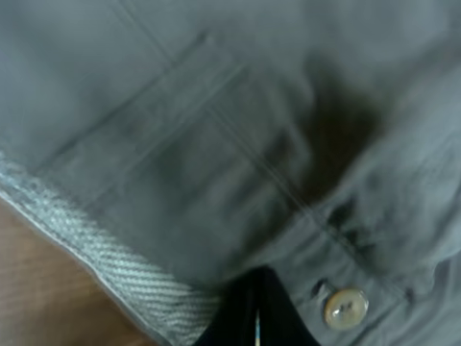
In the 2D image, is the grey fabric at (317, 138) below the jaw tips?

no

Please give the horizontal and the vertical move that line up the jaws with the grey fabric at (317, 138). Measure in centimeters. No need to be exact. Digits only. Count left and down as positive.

-2, -4

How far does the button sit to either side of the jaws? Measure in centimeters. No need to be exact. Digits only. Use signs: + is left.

-3

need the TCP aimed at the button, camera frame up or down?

down

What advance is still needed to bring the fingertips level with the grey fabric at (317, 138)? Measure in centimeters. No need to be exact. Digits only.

2

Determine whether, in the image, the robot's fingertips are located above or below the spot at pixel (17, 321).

above

